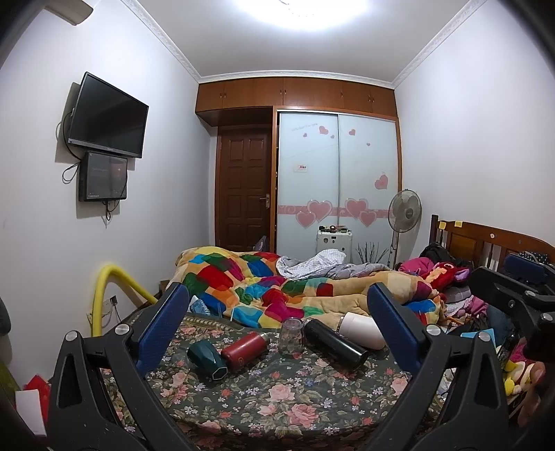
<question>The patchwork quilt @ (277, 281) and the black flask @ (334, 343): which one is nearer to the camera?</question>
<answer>I'd say the black flask.</answer>
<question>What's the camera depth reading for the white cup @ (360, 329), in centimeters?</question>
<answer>Looks like 47.6 centimeters.</answer>
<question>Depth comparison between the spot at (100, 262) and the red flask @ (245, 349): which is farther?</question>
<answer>The spot at (100, 262) is further.</answer>
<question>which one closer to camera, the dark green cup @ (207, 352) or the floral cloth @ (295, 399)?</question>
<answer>That's the floral cloth.</answer>
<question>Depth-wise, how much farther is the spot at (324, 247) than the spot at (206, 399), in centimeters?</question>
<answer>About 178.3 centimeters further away.</answer>
